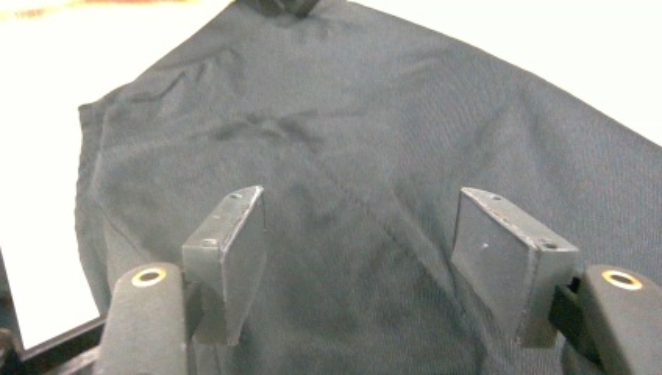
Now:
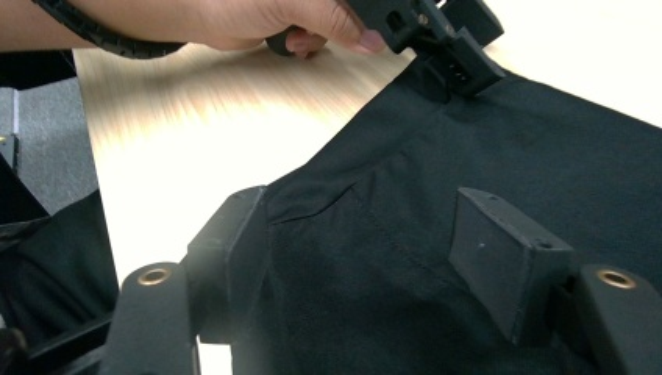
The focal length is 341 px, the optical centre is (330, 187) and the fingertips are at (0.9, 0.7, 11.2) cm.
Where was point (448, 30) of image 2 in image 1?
out of view
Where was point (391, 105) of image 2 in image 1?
[229, 17]
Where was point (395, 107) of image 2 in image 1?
[233, 19]
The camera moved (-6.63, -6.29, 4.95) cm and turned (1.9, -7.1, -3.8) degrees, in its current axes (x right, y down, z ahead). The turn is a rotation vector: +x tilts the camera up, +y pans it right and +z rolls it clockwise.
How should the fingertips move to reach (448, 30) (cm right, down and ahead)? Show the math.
Same point in image 1: out of view, so can't triangulate
Depth by eye ≈ 17.0 cm
Right of the camera = (x - centre x) · depth / focal length = (448 - 330) · 17.0 / 341 = 5.9 cm
Down from the camera = (y - centre y) · depth / focal length = (30 - 187) · 17.0 / 341 = -7.8 cm
Offset = (right, down, depth) - fingertips = (5.9, -7.8, 17.0) - (0.9, 0.7, 11.2) = (5.0, -8.5, 5.8) cm
If I closed now, would that point be between the fingertips? no
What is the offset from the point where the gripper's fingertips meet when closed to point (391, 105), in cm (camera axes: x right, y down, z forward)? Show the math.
Same point in image 1: (229, 17)
Lens distortion: small
Corrected for the turn = (229, 17) rotated by (-1.9, 7.1, 3.8) degrees = (285, 30)
Shift in x = 285 - 391 = -106 px
Pixels from centre = 285 - 330 = -45 px
Depth = (focal length · move right - pixels from centre · move ahead) / shift = (341 · (-6.63) - (-45) · 4.95) / (-106) = (-2260.83 - (-222.75)) / (-106) = -2038.08 / (-106) = 19.2 cm
Right of the camera = (x - centre x) · depth / focal length = (391 - 330) · 19.2 / 341 = 3.4 cm
Down from the camera = (y - centre y) · depth / focal length = (105 - 187) · 19.2 / 341 = -4.6 cm
Offset = (right, down, depth) - fingertips = (3.4, -4.6, 19.2) - (0.9, 0.7, 11.2) = (2.5, -5.3, 8.0) cm
If I closed now, would that point be between the fingertips? no
